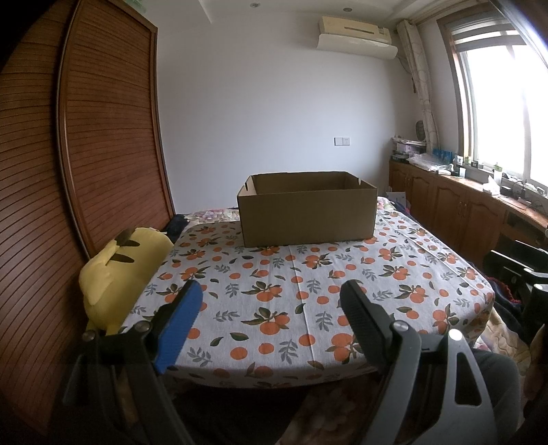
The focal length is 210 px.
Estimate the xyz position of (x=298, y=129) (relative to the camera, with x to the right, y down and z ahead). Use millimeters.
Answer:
(265, -985, 1936)

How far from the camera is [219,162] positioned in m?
2.056

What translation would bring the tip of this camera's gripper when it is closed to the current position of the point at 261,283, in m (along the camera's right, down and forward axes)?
(-0.018, 0.063, 0.223)

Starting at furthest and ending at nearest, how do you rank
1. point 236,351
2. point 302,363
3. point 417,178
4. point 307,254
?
point 417,178, point 307,254, point 236,351, point 302,363

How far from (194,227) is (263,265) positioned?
0.313 meters

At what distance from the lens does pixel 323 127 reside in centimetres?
192.6

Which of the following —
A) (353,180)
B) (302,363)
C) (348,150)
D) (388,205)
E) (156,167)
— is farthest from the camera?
(348,150)

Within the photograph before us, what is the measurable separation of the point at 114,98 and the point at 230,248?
85.1 centimetres

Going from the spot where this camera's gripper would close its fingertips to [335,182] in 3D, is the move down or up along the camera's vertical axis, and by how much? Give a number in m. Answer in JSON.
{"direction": "up", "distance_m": 0.175}

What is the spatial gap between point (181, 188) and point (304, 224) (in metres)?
2.064

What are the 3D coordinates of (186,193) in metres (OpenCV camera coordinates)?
(-0.945, -0.373, 2.180)

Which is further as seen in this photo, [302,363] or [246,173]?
[246,173]

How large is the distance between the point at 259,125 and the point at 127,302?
193.2 cm

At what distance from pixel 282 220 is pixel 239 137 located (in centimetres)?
178.9

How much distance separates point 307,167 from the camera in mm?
2103

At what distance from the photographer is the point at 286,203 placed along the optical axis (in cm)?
42.7

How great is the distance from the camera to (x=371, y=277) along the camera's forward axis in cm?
33.7

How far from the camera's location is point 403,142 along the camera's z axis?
1.745 m

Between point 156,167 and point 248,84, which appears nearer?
point 156,167

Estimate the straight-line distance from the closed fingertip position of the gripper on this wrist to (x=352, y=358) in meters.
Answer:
0.170

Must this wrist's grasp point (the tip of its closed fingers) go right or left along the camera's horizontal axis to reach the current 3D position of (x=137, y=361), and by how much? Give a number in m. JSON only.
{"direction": "left", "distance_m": 0.047}

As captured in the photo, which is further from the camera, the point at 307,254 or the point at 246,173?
the point at 246,173

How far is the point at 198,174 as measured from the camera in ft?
6.879

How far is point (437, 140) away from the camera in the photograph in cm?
150.5

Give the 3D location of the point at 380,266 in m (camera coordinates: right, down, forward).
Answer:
(0.209, 0.075, 0.363)

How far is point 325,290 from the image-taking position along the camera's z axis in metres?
0.325

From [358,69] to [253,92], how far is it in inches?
45.99
